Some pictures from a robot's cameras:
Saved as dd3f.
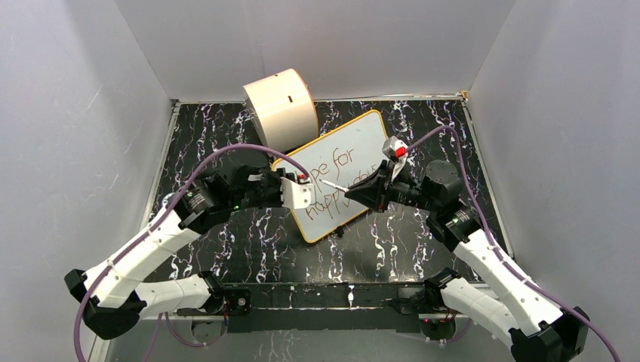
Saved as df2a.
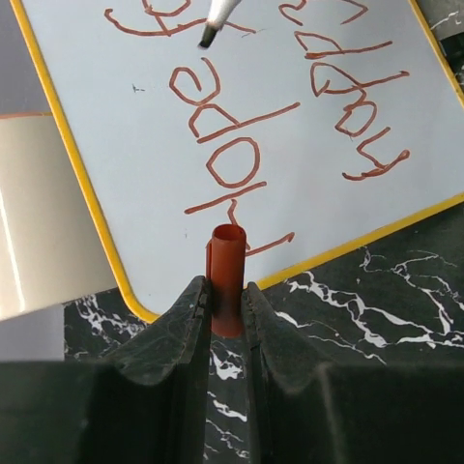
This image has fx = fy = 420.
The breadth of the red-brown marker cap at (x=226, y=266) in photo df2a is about 12 millimeters.
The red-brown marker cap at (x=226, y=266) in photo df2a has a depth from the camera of 131 millimeters.
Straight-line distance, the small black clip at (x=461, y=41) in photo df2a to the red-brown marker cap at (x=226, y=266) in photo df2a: 286 millimeters.
